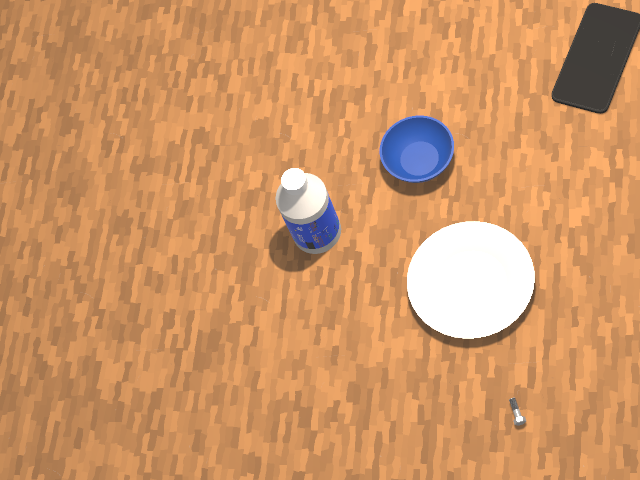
The camera sees the plate at (470, 279) at a depth of 1.78 m.
The depth of the phone at (596, 58) is 1.87 m.
The distance from the camera to the bottle at (308, 211) is 1.74 m.
The scene depth at the spot at pixel (463, 19) is 1.95 m.
The camera sees the bowl at (417, 149) at a depth of 1.87 m.
The spot at pixel (353, 151) appears at a camera distance of 1.89 m.
Between the spot at pixel (161, 17) and the spot at pixel (617, 258), the one closer to the camera is the spot at pixel (617, 258).
